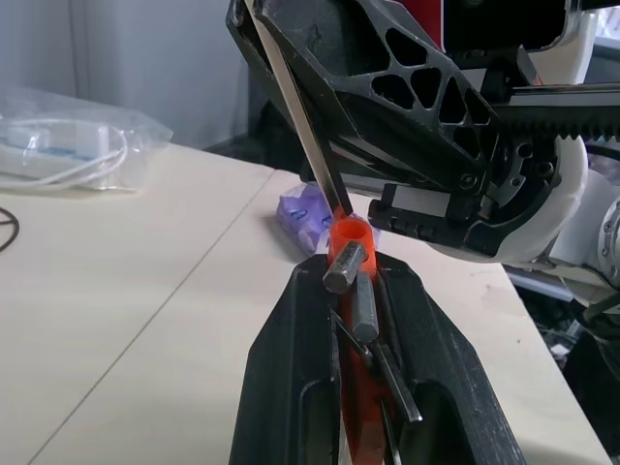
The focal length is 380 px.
point (x=560, y=253) range from camera (m):
0.18
closer to viewer point (x=36, y=147) vs the red-orange hex key holder near (x=361, y=229):
red-orange hex key holder near (x=361, y=229)
point (x=41, y=139) compared to point (x=590, y=37), nearer:
point (x=590, y=37)
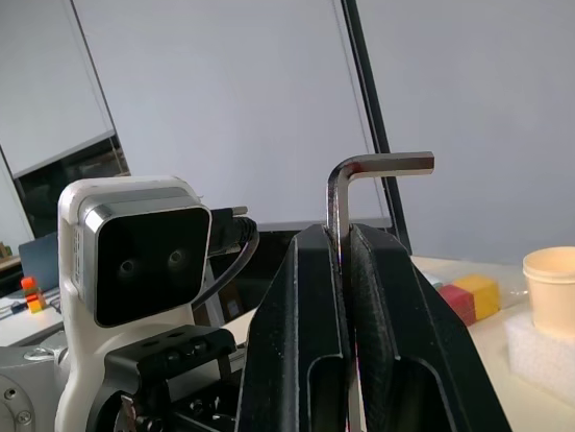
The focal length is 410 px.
point (x=71, y=388) range from camera (m):
0.13
closer to viewer point (x=170, y=324) vs point (x=213, y=381):
point (x=213, y=381)
point (x=77, y=260) compared to point (x=186, y=284), nearer:
point (x=77, y=260)
